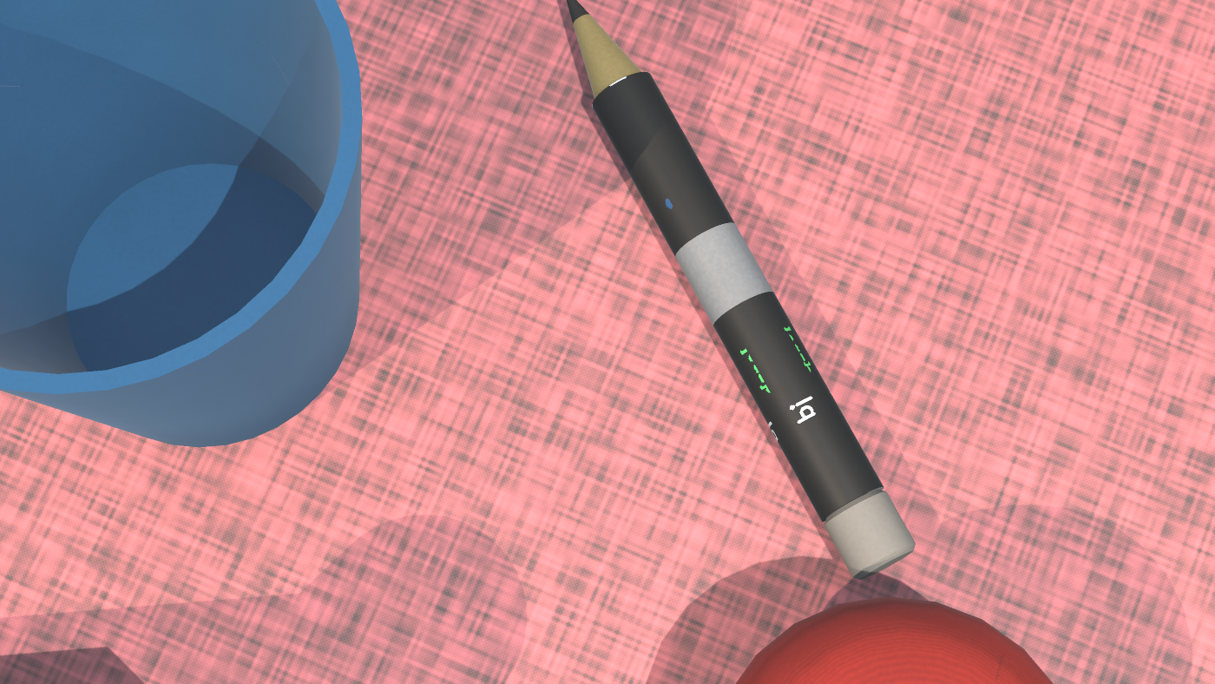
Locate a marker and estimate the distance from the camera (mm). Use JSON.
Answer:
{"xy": [742, 307], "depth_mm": 380}

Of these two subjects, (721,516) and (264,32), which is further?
(721,516)

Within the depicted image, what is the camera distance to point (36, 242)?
378mm

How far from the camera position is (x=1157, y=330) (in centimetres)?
39.3

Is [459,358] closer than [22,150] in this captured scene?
No

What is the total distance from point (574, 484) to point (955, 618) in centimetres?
8.4

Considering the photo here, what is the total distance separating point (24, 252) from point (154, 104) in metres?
0.037

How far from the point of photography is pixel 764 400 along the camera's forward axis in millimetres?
379

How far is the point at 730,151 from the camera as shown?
0.403 m

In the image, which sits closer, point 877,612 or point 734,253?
point 877,612

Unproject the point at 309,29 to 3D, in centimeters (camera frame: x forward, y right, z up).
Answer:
(31.9, -4.8, 5.0)

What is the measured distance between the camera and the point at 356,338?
1.290 ft

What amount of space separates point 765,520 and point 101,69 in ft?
0.489

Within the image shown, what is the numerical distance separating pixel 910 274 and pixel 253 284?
12.9 centimetres

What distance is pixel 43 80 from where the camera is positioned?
354 mm

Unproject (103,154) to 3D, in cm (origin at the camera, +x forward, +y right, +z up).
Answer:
(38.3, -9.6, 3.6)

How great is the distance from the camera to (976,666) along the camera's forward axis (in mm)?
323

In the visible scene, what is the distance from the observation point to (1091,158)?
0.402 meters
